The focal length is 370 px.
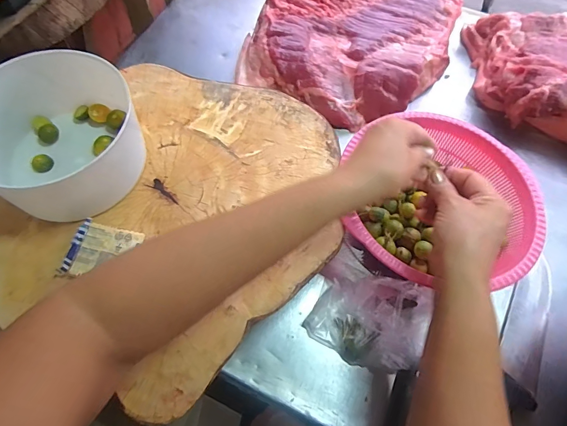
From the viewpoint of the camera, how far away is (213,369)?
35.8cm

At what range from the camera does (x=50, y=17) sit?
56.0 centimetres

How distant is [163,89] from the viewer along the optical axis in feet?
1.590

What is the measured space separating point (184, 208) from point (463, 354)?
30.2cm

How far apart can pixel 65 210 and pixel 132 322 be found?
0.197m

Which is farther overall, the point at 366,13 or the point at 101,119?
the point at 366,13

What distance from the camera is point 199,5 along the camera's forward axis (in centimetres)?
68.4

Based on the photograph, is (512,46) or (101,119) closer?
(101,119)

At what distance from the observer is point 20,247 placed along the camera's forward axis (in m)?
0.383

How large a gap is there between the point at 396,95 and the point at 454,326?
0.387 meters

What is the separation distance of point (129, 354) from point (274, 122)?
0.323 metres

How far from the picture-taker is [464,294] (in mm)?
323

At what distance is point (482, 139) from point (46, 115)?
1.834 ft

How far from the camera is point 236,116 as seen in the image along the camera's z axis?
0.476m

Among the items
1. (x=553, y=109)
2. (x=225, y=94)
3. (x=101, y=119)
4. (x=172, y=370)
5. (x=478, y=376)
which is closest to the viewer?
(x=478, y=376)

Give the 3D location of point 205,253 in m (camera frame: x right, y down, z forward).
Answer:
(-0.062, 0.030, 0.286)

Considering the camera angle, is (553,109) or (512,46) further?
(512,46)

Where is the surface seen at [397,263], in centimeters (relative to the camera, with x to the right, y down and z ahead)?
(12.0, 5.2, 40.5)

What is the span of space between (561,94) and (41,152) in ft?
2.329

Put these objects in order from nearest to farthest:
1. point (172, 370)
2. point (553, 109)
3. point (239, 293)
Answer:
1. point (172, 370)
2. point (239, 293)
3. point (553, 109)

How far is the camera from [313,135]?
1.556 ft

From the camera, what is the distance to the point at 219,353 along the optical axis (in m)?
0.362

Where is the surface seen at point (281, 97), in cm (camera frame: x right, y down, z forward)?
(-0.4, -16.0, 49.4)
